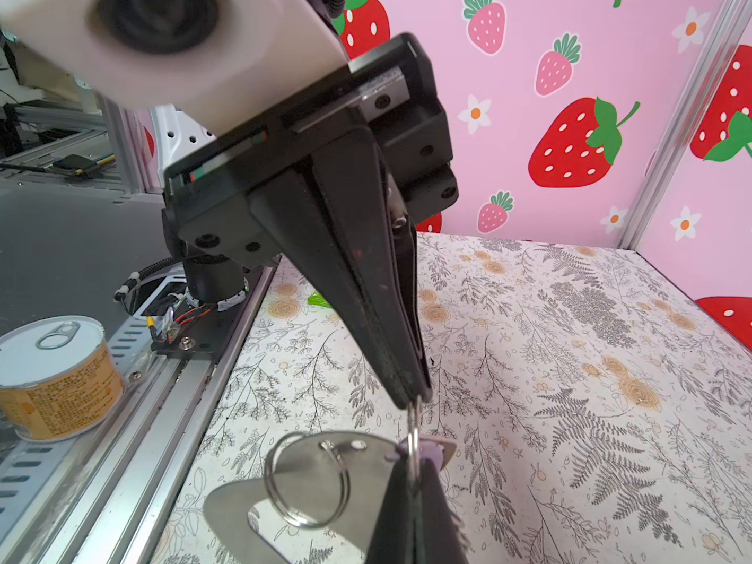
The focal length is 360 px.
Query: Still short of the tin can after the jaws advance 38 cm straight ahead?
Result: No.
Query: Would a move to the left bring the gripper in line with the tin can?
Result: Yes.
